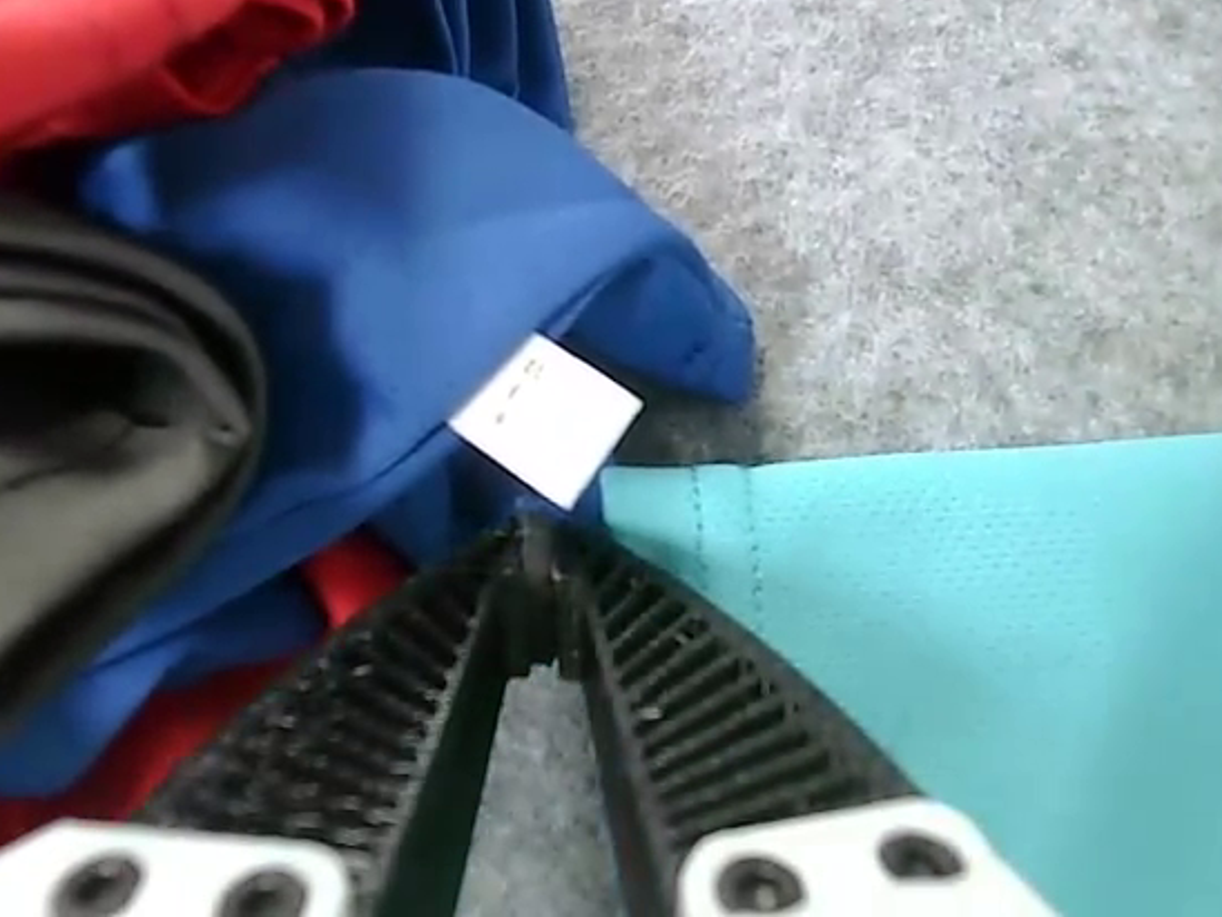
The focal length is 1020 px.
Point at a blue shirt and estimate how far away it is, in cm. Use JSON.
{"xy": [415, 248], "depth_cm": 11.4}
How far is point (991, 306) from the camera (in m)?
0.150
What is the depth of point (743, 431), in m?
0.147
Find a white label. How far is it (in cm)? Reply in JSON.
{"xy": [542, 418], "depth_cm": 10.8}
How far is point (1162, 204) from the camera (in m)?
0.153
